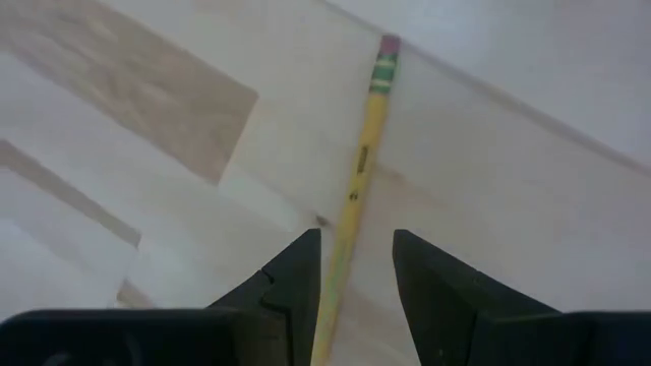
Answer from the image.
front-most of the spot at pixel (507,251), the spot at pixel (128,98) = the spot at pixel (507,251)
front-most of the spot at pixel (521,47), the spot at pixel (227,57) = the spot at pixel (521,47)
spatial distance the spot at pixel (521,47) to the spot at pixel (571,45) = 15 mm
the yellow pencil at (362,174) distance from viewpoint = 133 mm
